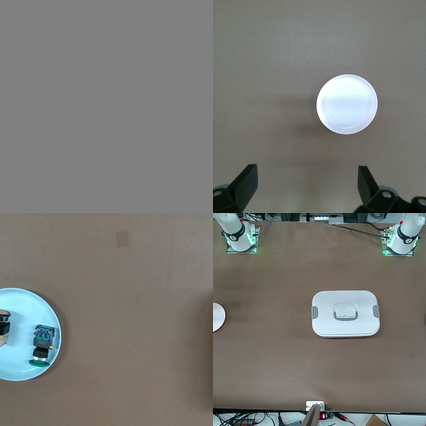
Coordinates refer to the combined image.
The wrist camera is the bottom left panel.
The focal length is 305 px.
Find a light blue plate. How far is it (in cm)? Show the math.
Location: (15, 367)
Edges: (13, 288), (13, 381)
Size in the image = 381 - 288 = 93 px
True size ≈ 18.4 cm
Depth = focal length · true size / size in the image = 305 · 18.4 / 93 = 60.3 cm
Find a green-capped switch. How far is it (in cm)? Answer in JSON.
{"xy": [44, 345], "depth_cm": 58.3}
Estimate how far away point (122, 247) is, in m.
0.584
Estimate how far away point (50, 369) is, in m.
0.621
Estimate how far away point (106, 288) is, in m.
0.596
